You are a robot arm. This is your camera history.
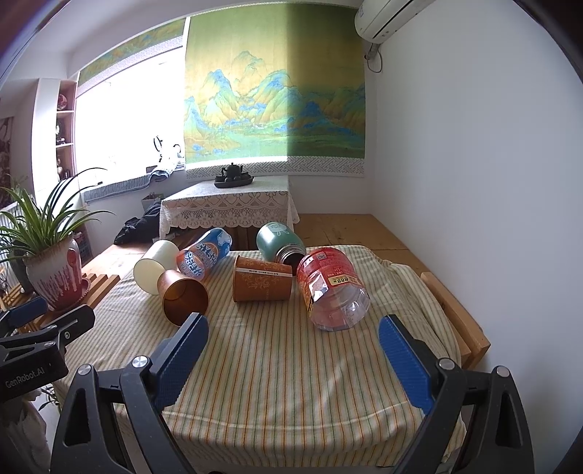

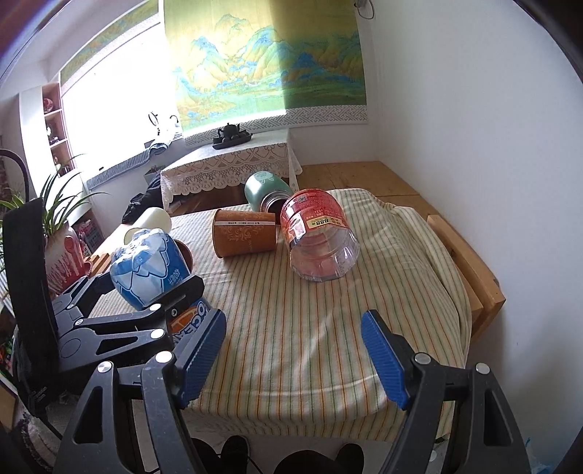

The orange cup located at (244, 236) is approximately 0.06 m in width.
